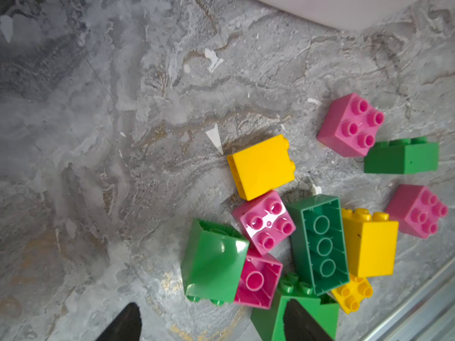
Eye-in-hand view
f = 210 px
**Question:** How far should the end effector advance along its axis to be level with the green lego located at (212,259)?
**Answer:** 3.5 cm.

